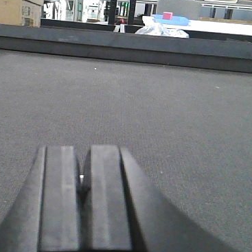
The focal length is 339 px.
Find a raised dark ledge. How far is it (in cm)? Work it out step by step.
Location: (137, 51)
Opposite edges: (80, 57), (83, 30)
Span in pixels = √((83 − 80)² + (57 − 30)²) = 27 px
Physical span ≈ 7.8 cm
Distance = focal length × physical span ÷ span in pixels = 339 × 7.8 ÷ 27 = 97.9 cm
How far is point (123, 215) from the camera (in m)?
0.080
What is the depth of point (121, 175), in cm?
9.9
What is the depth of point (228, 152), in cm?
50.2
